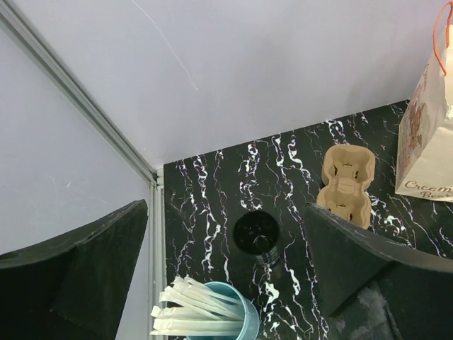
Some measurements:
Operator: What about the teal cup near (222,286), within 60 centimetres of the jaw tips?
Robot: yes
